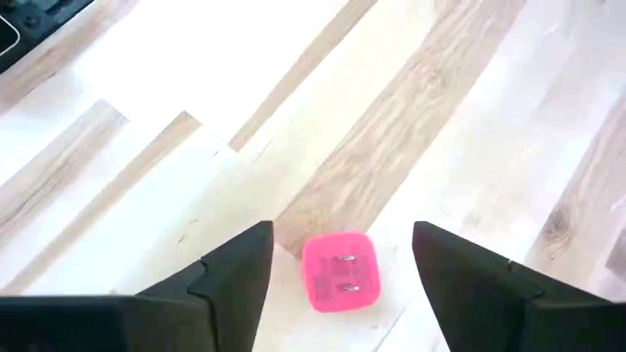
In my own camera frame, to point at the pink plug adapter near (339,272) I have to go down.
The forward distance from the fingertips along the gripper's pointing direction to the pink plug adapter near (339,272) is 2cm.
